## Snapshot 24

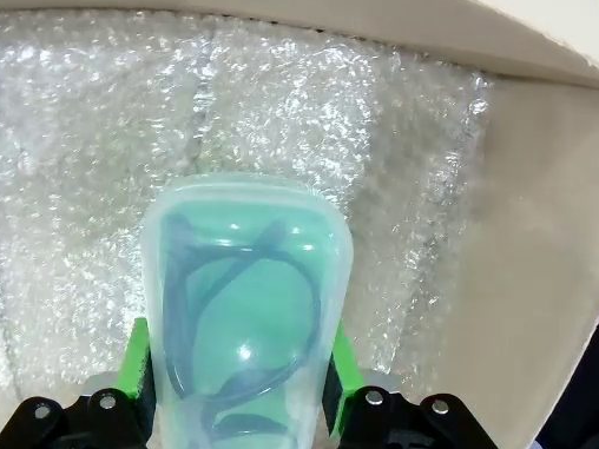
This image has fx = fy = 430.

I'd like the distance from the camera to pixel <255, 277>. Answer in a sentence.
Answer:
Pixel <255, 277> sits about 11.1 cm away.
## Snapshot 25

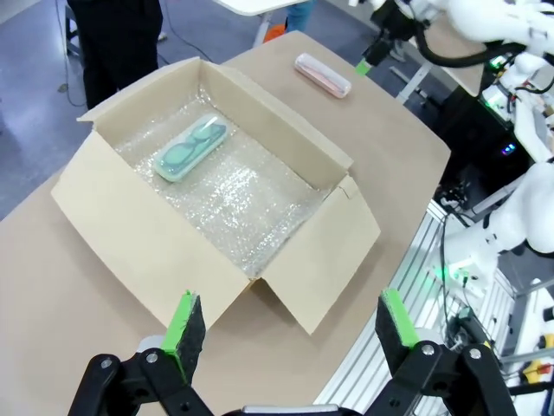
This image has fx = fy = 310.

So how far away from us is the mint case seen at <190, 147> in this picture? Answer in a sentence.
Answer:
It's 53.0 cm away.
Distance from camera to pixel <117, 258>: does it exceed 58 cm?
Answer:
no
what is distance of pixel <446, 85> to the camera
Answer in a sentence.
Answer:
I'd say 277.0 cm.
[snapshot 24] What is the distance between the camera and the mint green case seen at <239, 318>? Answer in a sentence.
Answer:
The camera is 11.3 cm from the mint green case seen at <239, 318>.
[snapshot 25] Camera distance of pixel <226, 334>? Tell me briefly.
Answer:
Estimated at 45.1 cm.
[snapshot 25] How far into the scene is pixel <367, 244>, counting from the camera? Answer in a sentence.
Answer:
It's 53.1 cm away.
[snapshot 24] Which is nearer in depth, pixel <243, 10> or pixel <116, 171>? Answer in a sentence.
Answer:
Pretty sure it's pixel <243, 10>.
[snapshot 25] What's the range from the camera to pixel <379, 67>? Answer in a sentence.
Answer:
It's roughly 247.8 cm from the lens.
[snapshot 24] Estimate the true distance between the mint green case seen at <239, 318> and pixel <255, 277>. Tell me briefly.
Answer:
Looks like 1.3 cm.
